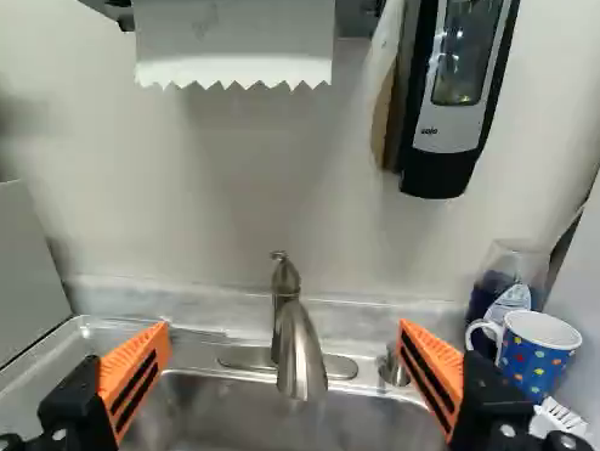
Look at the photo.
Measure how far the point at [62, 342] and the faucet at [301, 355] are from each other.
The distance is about 56.2 cm.
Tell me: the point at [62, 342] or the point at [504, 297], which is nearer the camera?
The point at [504, 297] is closer to the camera.
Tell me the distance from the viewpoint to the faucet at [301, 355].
Looks like 27.3 cm.
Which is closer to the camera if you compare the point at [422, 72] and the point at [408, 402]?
Pretty sure it's the point at [422, 72].
